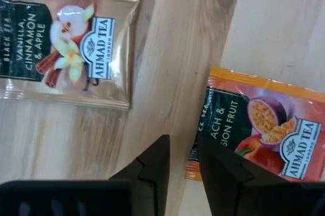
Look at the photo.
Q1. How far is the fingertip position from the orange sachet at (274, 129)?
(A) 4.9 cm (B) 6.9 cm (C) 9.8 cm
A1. A

